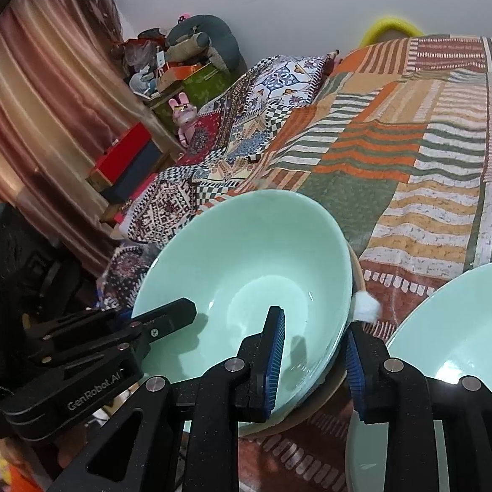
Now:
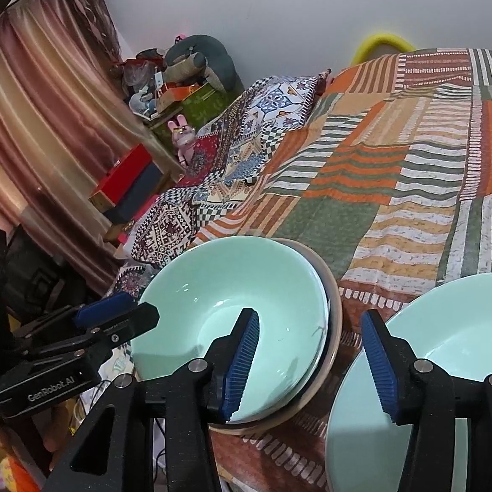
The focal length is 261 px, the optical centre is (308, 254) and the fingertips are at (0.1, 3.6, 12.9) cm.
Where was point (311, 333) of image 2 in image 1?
[332, 320]
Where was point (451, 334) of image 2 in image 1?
[480, 325]
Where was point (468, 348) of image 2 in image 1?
out of view
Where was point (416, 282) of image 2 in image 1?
[443, 264]
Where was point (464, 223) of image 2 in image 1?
out of view
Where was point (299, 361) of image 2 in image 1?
[318, 352]
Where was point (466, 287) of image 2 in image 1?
out of view
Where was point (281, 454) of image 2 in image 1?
[291, 456]
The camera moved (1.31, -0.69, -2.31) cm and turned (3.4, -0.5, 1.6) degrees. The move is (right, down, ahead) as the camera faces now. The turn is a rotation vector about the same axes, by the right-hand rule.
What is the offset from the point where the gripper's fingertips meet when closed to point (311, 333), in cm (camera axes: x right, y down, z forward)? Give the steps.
Match in image 1: (332, 320)
Lens distortion: small
Corrected for the turn = (332, 320) rotated by (-3.4, 0.5, -1.6) degrees = (337, 336)
Disparity in x = 337 − 311 = 26 px
Pixels from centre = 337 − 308 = 29 px
Depth = (focal length × move right − pixels from centre × move ahead) ÷ disparity = (261 × 1.31 − 29 × (-2.31)) ÷ 26 = (341.91 − (-66.99)) ÷ 26 = 408.9 ÷ 26 = 15.7 cm
Right of the camera = (x − centre x) × depth ÷ focal length = (311 − 308) × 15.7 ÷ 261 = 0.2 cm
Down from the camera = (y − centre y) × depth ÷ focal length = (333 − 254) × 15.7 ÷ 261 = 4.8 cm
From the fingertips = (right, down, depth) − fingertips = (0.2, 4.8, 15.7) − (0.1, 3.6, 12.9) = (0.1, 1.2, 2.8) cm
If I closed now, would that point be between the fingertips? no
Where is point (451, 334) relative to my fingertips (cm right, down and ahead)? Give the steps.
Match in image 1: (480, 325)
Lens distortion: too large to triangulate
Estimated depth ≈ 14.1 cm
Right of the camera ≈ 9.0 cm
Down from the camera ≈ 5.0 cm
From the fingertips = (right, down, depth) − fingertips = (9.0, 5.0, 14.1) − (0.1, 3.6, 12.9) = (8.9, 1.4, 1.2) cm
If I closed now, would that point be between the fingertips? no
